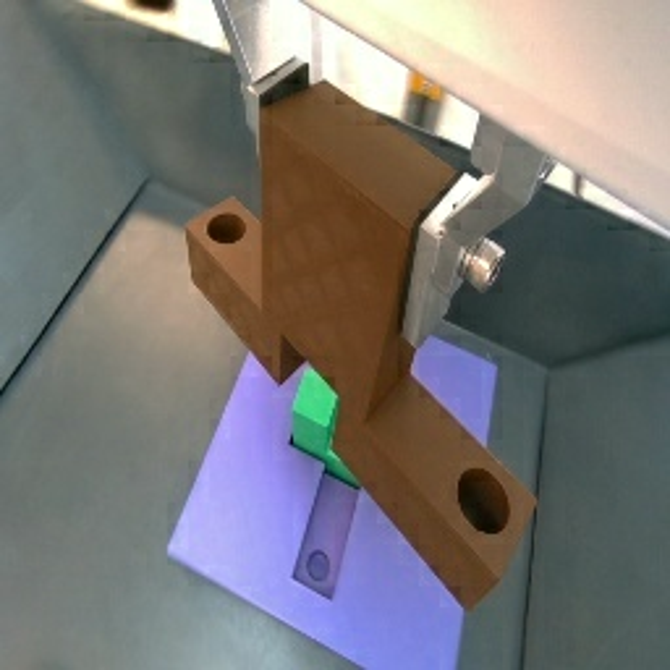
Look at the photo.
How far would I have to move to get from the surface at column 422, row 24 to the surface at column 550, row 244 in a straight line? about 37.6 cm
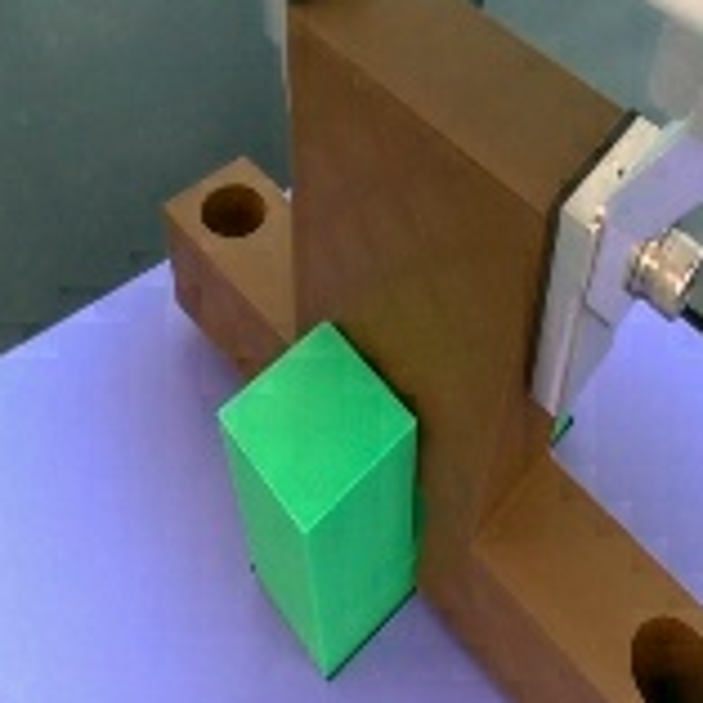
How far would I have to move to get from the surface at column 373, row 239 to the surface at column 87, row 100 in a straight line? about 20.6 cm
